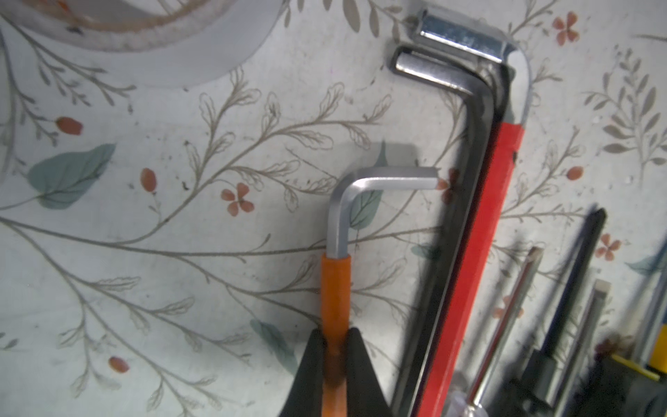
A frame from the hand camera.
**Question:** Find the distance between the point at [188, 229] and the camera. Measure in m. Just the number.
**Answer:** 0.091

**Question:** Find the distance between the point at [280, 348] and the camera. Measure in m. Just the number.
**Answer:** 0.100

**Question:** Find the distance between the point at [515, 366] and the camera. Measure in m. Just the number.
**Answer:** 0.112

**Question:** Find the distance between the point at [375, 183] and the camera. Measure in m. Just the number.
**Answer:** 0.085

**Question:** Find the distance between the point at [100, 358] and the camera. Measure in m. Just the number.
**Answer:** 0.094

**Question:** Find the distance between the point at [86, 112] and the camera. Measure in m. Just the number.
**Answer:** 0.084

